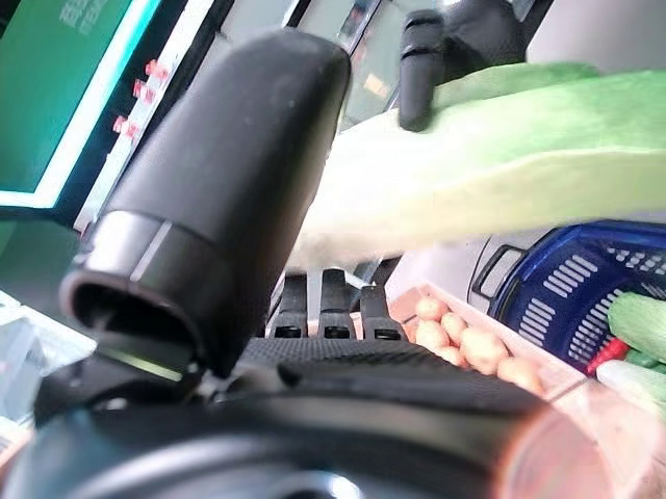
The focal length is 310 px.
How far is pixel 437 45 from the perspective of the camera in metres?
0.166

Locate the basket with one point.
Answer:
(562, 304)
